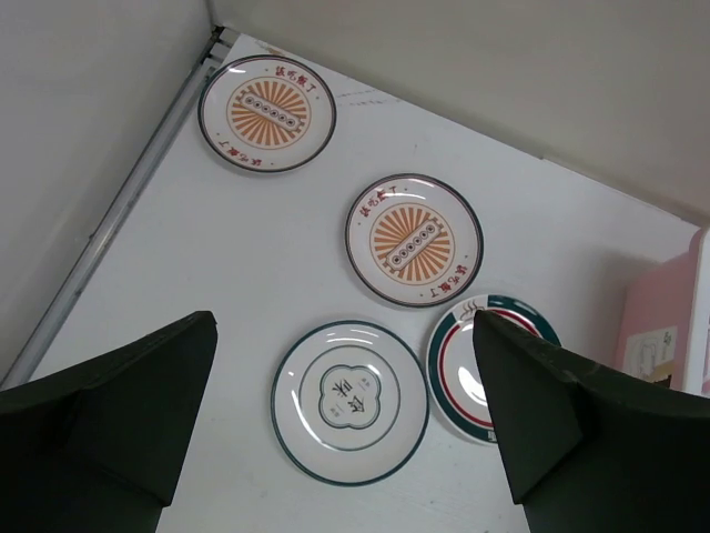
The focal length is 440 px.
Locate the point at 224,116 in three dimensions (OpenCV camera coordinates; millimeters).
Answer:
(-178, -208, 575)

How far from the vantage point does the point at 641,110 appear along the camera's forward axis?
0.505 meters

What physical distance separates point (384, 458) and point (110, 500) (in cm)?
43.6

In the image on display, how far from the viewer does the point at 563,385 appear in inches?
3.33

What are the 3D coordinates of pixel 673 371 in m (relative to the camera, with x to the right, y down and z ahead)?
(0.317, 0.099, 0.431)

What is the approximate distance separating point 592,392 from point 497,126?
0.602 m

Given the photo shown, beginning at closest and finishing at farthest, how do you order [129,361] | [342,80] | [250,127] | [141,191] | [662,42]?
[129,361]
[662,42]
[141,191]
[250,127]
[342,80]

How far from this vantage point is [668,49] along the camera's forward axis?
0.431 m

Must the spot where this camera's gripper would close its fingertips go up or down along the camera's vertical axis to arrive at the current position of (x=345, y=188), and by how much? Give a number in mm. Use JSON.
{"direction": "up", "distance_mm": 127}

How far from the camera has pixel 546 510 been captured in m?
0.094

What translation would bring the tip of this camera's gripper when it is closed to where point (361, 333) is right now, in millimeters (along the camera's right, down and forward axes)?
(9, 55, 363)

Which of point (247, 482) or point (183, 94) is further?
point (183, 94)

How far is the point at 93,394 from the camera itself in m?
0.083

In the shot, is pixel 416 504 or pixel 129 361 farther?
pixel 416 504

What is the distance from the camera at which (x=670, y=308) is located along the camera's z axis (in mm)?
475

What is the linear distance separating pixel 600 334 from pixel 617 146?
249mm

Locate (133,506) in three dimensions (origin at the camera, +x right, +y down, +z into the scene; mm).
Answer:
(-51, 53, 97)

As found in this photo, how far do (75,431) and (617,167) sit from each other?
2.259ft

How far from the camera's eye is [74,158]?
480 millimetres

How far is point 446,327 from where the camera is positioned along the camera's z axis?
20.77 inches

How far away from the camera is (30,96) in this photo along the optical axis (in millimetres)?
394

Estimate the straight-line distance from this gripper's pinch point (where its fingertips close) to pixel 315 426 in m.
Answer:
0.371

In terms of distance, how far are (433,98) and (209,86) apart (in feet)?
0.999

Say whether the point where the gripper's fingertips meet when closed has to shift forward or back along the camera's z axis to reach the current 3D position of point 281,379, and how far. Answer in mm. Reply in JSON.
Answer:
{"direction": "forward", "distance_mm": 339}

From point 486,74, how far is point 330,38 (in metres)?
0.211

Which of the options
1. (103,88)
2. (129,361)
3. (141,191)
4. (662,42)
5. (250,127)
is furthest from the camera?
(250,127)

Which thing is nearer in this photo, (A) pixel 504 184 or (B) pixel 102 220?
(B) pixel 102 220
